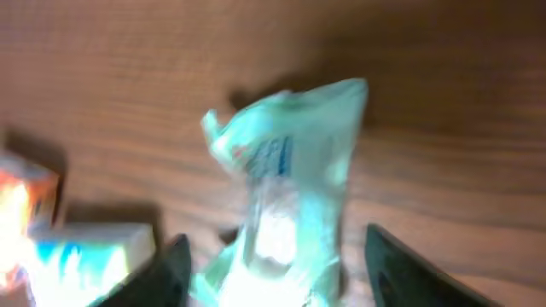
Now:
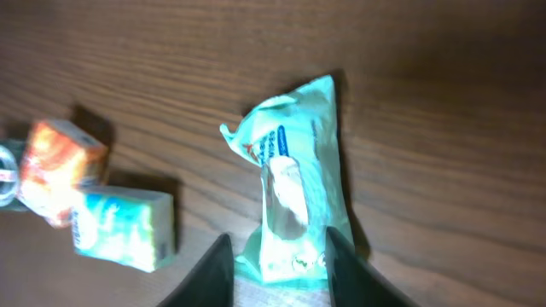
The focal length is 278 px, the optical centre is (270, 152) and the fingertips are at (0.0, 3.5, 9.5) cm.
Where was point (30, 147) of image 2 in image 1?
out of view
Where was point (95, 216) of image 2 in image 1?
[53, 271]
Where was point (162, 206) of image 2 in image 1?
[140, 243]
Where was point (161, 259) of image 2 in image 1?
out of view
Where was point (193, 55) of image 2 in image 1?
[153, 47]
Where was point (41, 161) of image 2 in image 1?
out of view
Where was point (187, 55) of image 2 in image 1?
[145, 48]
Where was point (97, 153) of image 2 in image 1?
[46, 184]
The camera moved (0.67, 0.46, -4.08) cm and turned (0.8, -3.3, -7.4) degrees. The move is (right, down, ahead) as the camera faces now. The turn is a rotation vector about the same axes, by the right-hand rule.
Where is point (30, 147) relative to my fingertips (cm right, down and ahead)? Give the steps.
Same point in image 1: out of view, so can't triangulate
Depth by eye: about 21.8 cm
Right of the camera: about -19.1 cm
Down from the camera: about -0.3 cm
From the fingertips = (right, down, depth) - fingertips = (-19.1, -0.3, 21.8) - (0.0, 3.5, 9.5) = (-19.1, -3.8, 12.3) cm
Would the fingertips close on that exact spot? no
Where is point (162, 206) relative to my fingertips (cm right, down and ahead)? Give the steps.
Same point in image 1: (140, 243)
Lens distortion: small
Without the rotation = (140, 243) rotated by (-0.8, 3.3, 7.4) degrees = (148, 229)
Disparity in y = 229 - 206 = 23 px
Pixels from centre = 229 - 152 = 77 px
Depth = (focal length * move down - pixels from centre * move ahead) / disparity = (278 * 0.46 - 77 * (-4.08)) / 23 = (127.88 - (-314.16)) / 23 = 442.04 / 23 = 19.2 cm
Right of the camera = (x - centre x) * depth / focal length = (162 - 270) * 19.2 / 278 = -7.5 cm
Down from the camera = (y - centre y) * depth / focal length = (206 - 152) * 19.2 / 278 = 3.7 cm
From the fingertips = (right, down, depth) - fingertips = (-7.5, 3.7, 19.2) - (0.0, 3.5, 9.5) = (-7.5, 0.2, 9.7) cm
Would the fingertips close on that exact spot? no
